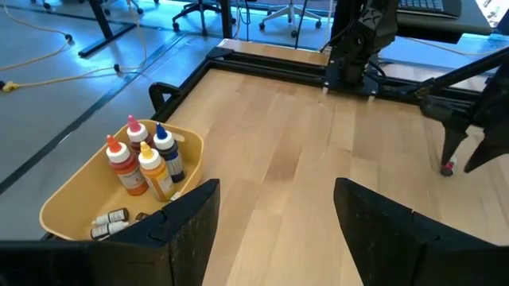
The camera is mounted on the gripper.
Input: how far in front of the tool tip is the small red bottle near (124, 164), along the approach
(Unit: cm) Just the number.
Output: 23.8
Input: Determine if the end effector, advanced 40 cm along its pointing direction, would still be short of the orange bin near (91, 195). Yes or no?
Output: No.
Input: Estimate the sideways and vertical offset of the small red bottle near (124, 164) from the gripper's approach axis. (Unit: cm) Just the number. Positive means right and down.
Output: -20.0, 9.5
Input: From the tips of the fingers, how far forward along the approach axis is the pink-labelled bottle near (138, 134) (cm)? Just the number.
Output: 26.9
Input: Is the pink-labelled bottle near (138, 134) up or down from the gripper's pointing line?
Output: down
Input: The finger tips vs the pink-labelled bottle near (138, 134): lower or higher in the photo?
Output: Lower.
